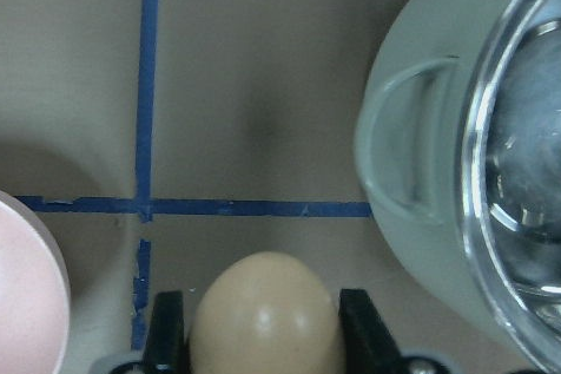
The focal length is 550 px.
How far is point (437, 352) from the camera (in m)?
0.38
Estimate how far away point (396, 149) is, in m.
0.24
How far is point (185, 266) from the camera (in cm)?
35.9
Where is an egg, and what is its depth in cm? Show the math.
Position in the image: (265, 339)
Edge pixels: (191, 331), (341, 331)
Apparent size = 341 − 191 = 150 px
True size ≈ 4.0 cm
Depth = focal length × true size ÷ apparent size = 550 × 4.0 ÷ 150 = 14.7 cm
